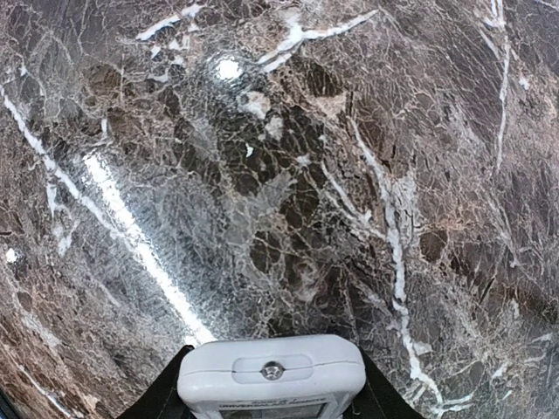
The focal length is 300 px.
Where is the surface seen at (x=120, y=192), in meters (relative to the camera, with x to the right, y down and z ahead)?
(-0.078, -0.009, 0.142)

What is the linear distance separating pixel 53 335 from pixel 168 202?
133 millimetres

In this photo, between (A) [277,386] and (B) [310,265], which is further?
(B) [310,265]

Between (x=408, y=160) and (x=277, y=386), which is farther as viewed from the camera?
(x=408, y=160)

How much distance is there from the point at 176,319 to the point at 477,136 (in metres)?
0.186

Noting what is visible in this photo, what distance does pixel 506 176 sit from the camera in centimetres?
12.9

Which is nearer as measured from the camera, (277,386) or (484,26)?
(277,386)

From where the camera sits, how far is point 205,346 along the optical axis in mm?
69

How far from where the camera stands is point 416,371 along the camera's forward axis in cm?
14.1

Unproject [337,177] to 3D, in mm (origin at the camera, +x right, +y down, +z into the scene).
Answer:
(30, -15, 135)

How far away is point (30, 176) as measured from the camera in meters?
0.145

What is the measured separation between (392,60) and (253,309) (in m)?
0.143

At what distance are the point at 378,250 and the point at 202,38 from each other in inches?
5.42

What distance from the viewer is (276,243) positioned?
0.457 ft

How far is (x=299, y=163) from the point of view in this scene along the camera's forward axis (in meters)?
0.136

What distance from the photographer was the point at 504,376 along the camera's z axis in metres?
0.139

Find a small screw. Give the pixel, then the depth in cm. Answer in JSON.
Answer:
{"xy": [271, 374], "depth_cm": 6.4}

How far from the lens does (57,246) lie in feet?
0.484
